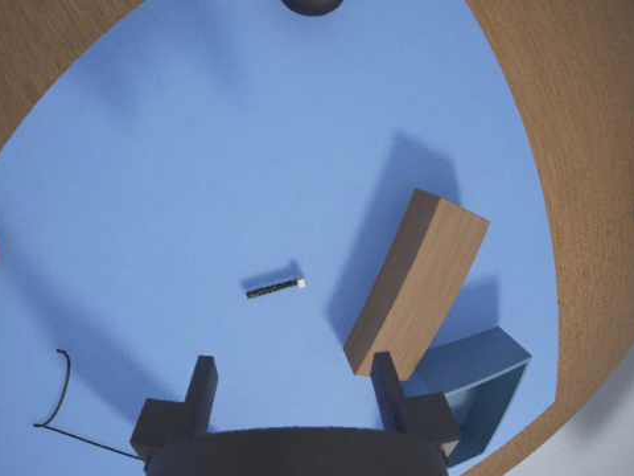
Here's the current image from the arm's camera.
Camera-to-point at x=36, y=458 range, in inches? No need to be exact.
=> 9 inches
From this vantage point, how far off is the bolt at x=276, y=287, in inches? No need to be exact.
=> 8 inches
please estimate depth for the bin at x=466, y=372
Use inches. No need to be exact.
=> 9 inches
